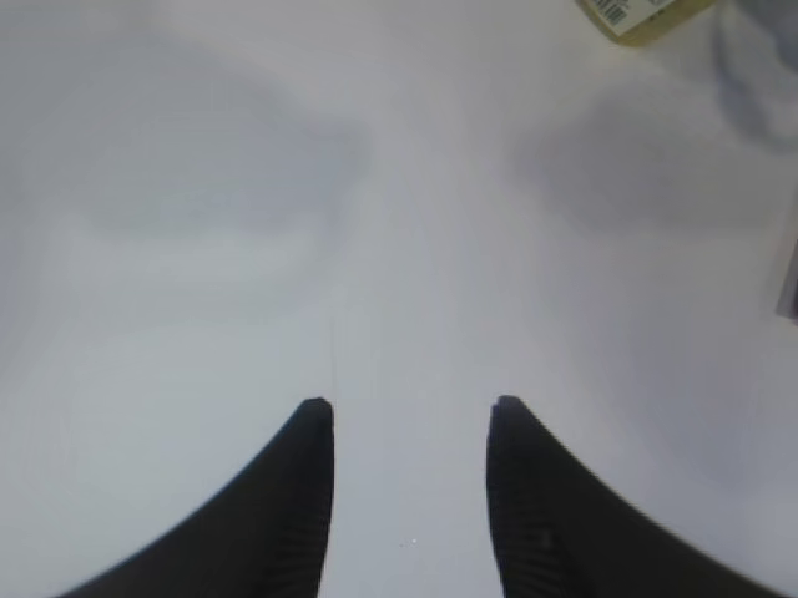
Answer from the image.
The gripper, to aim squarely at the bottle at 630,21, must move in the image up.
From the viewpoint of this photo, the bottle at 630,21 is 23.6 centimeters away.
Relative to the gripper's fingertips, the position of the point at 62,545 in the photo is lower.
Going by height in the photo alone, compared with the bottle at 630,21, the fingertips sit lower.
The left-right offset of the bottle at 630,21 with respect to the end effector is 8.5 centimeters to the right.
